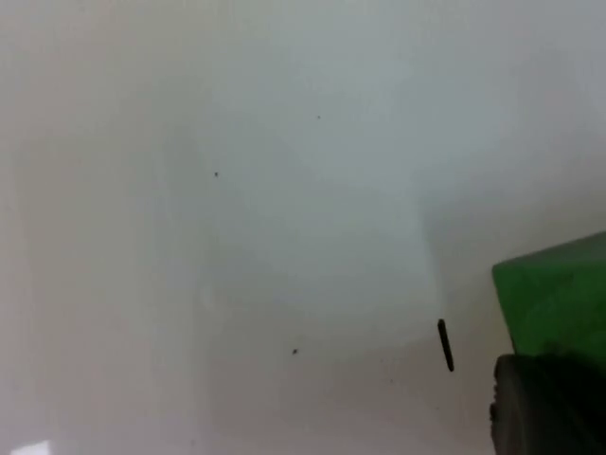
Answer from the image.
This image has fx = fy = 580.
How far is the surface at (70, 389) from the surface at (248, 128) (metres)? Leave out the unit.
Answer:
0.073
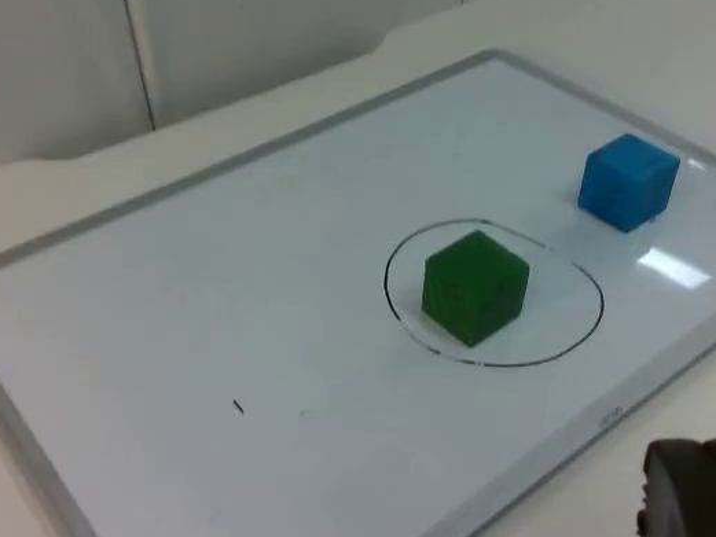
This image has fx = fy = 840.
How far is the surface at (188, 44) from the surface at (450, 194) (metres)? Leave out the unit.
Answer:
0.290
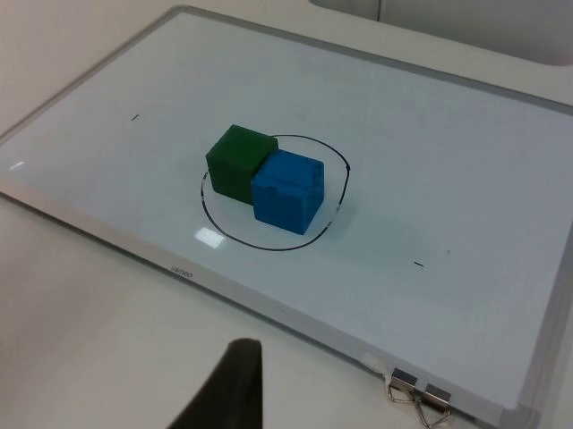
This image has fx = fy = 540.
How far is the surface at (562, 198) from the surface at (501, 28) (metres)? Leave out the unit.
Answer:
0.296
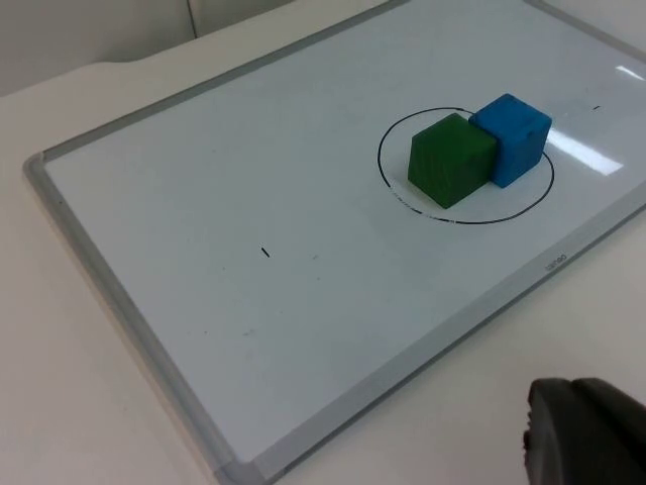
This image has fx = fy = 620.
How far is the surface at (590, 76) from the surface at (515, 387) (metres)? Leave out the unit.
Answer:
0.384
